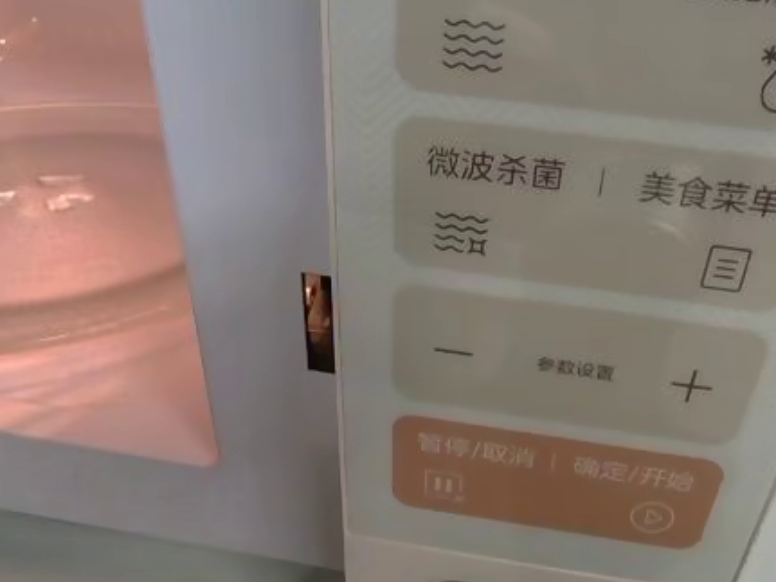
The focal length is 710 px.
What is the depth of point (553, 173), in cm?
9.8
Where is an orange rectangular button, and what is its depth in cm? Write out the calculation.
Pixel: (483, 472)
Edges: (395, 460), (712, 507)
Apparent span = √((712 − 395)² + (507 − 460)²) = 320 px
True span ≈ 5.8 cm
Distance from the camera = focal length × true span / apparent span = 710 × 5.8 / 320 = 12.9 cm
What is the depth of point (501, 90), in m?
0.093
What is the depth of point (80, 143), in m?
0.343
